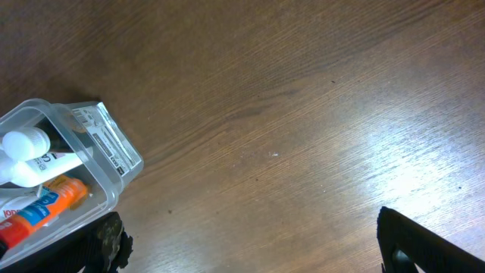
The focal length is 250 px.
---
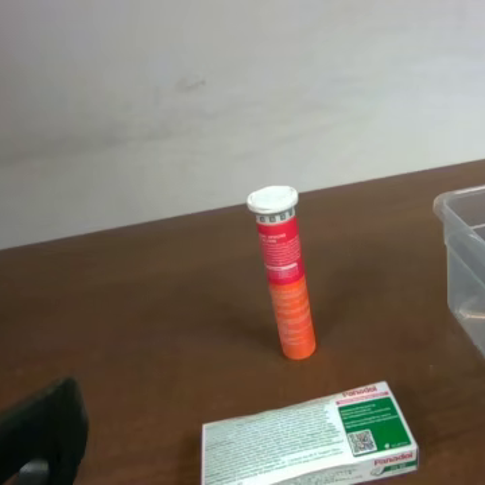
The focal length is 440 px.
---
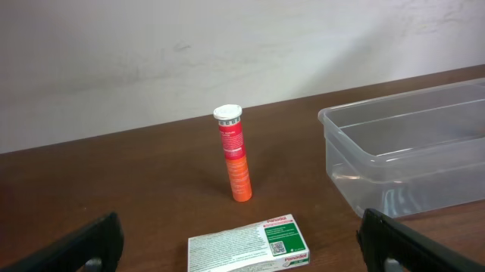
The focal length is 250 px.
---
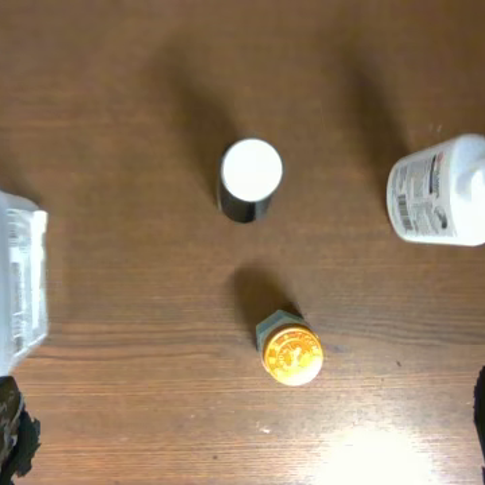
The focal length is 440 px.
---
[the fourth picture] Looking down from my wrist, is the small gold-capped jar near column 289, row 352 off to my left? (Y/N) N
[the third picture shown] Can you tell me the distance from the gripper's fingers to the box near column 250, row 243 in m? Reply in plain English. 0.177 m, roughly.
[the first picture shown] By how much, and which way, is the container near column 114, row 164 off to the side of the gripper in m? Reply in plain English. For the container near column 114, row 164: 0.144 m to the left.
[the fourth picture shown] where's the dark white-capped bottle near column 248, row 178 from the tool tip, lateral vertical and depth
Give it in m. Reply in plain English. 0.008 m to the right, 0.008 m up and 0.141 m forward to get there.
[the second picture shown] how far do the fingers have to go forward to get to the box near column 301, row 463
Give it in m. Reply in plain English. 0.091 m more.
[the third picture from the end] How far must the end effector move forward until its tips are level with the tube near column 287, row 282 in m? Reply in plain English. Close to 0.197 m.
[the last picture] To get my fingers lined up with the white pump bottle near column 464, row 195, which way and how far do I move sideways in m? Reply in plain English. My estimate is 0.125 m to the right.
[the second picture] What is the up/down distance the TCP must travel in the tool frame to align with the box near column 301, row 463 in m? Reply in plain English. That's 0.142 m down, gripper frame.
